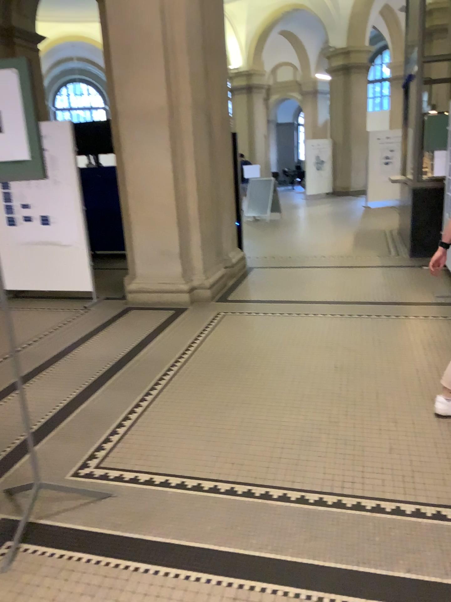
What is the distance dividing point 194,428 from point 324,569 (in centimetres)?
115

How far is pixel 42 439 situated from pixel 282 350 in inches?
71.8

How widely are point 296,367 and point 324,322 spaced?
0.99m

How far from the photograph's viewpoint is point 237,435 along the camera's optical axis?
2.69 metres

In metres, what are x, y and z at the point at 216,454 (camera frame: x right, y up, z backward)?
(-0.04, -0.80, -2.53)

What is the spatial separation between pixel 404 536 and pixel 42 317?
4.00 meters

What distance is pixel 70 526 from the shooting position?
6.79ft

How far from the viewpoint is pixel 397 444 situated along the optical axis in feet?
8.25

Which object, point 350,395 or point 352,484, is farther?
point 350,395

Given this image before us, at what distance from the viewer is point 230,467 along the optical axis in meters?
2.41

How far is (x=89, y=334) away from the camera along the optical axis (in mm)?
4387

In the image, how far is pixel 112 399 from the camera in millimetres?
3152

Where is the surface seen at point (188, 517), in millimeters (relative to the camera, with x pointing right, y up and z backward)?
(-153, -929, -2088)

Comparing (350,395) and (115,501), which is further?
(350,395)

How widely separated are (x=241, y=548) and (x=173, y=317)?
117 inches

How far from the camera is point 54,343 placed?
4203mm

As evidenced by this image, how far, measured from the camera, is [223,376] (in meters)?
3.41

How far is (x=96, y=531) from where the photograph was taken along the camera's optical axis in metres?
2.04

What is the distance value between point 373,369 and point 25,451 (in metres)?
2.21

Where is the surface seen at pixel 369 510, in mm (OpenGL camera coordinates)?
(594, -888, -2061)
